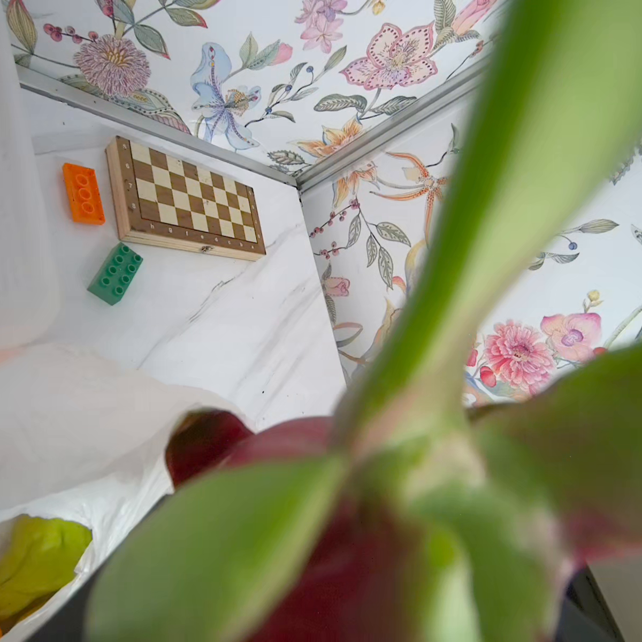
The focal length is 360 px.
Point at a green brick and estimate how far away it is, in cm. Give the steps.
Location: (115, 273)
Edge pixels: (100, 299), (132, 250)
Span in pixels = sqrt((132 - 100)**2 + (299 - 250)**2) = 59 px
Real span ~ 6.7 cm
Depth = focal length * real span / span in pixels = 360 * 6.7 / 59 = 40.9 cm
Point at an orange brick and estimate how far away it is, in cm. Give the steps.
Location: (83, 193)
Edge pixels: (76, 164), (90, 224)
Span in pixels = sqrt((90 - 76)**2 + (224 - 164)**2) = 62 px
Real span ~ 7.0 cm
Depth = focal length * real span / span in pixels = 360 * 7.0 / 62 = 40.6 cm
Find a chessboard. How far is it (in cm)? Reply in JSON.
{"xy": [191, 199], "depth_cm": 52.3}
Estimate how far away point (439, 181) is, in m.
0.730
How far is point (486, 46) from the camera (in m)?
0.619
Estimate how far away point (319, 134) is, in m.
0.749
